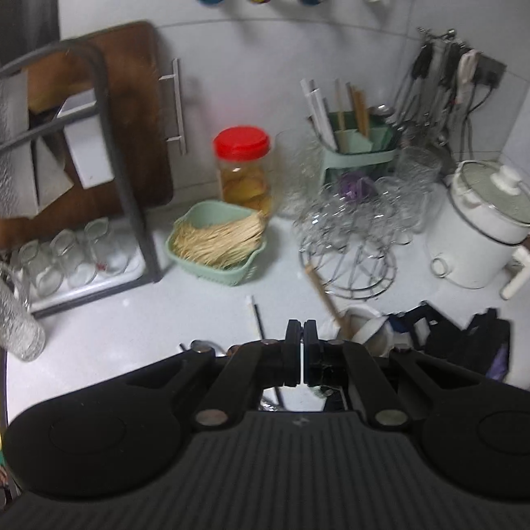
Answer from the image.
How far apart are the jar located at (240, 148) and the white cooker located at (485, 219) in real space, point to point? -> approx. 39.5 cm
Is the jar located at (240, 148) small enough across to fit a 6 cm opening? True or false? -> false
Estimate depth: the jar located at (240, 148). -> approx. 44.4 cm
